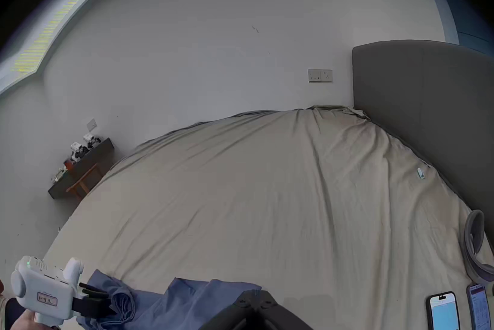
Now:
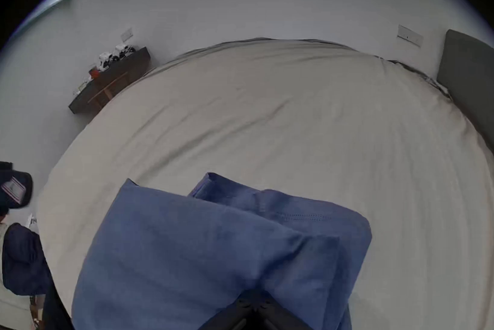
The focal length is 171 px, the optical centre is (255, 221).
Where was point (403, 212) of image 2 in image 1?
[258, 270]
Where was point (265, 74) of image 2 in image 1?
[192, 181]
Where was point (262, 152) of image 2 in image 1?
[182, 255]
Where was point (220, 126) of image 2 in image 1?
[163, 238]
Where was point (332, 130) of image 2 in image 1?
[221, 228]
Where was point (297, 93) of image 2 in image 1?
[207, 200]
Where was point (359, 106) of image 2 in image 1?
[247, 196]
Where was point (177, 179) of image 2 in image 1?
[144, 275]
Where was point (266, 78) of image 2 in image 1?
[191, 186]
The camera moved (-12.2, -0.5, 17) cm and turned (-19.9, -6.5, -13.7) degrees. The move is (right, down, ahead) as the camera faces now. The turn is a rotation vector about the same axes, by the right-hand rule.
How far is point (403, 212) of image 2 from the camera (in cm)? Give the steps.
Match in image 1: (258, 270)
Lens distortion: too large to triangulate
Depth by eye: about 13.2 cm
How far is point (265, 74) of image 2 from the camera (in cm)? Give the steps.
Match in image 1: (192, 181)
Lens distortion: too large to triangulate
Depth by eye: about 31.3 cm
